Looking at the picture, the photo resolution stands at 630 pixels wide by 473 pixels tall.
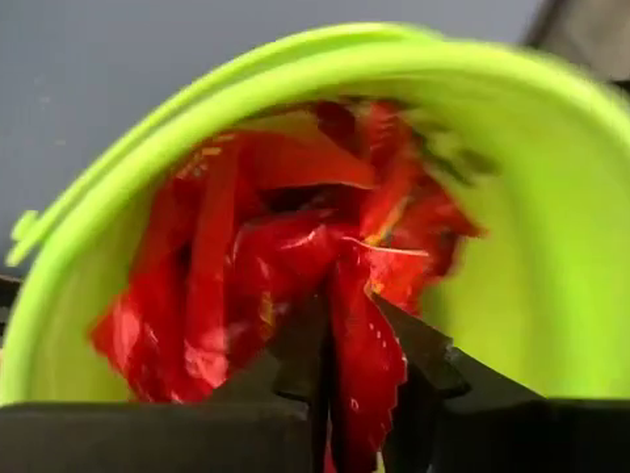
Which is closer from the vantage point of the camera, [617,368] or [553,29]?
[617,368]

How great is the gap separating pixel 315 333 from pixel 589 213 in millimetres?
74

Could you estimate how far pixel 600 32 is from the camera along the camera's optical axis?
7.98 inches

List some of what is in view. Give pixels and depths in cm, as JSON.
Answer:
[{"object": "lime green basket", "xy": [559, 264], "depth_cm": 11.7}]

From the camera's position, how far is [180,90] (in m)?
0.164

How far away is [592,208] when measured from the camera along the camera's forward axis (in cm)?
10.2

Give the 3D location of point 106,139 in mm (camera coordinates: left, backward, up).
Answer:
(82, -165, 38)

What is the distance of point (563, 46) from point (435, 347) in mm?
194

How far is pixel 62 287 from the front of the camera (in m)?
0.072

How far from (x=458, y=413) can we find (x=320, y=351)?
26 mm

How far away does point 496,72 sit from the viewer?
7.2cm

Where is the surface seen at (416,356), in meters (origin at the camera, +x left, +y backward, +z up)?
(-0.016, -0.069, -0.019)

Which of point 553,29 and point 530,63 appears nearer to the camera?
point 530,63

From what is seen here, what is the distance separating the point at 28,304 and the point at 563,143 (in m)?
0.109

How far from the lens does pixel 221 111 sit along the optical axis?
0.210 ft

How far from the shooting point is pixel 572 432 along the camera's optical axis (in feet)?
0.114

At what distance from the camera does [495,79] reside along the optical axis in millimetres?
75

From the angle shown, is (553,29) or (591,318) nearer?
(591,318)
